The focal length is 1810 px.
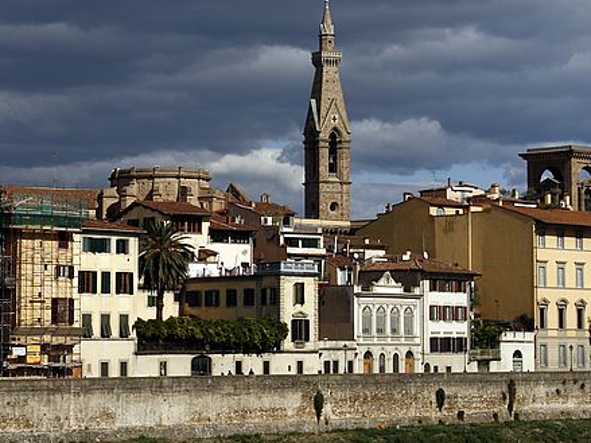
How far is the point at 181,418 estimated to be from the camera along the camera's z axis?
77041 millimetres

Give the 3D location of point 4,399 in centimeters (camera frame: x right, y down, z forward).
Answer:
(-1146, 701, 7084)

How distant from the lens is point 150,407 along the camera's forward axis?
75.9m

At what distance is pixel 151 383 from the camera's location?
7606cm

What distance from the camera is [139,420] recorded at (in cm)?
7547

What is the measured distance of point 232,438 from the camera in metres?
77.6

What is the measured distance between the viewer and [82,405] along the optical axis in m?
73.6

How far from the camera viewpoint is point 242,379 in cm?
7946

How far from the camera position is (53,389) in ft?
238

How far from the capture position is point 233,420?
78.9 metres
